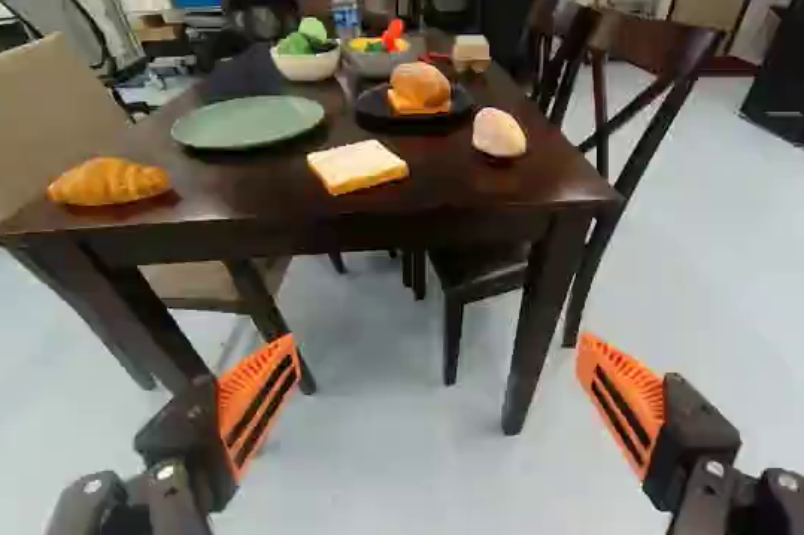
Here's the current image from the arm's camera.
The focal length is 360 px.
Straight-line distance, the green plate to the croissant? 27.7 centimetres
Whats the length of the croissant 14.6 centimetres
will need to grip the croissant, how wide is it 6.1 centimetres
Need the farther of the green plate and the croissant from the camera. the green plate
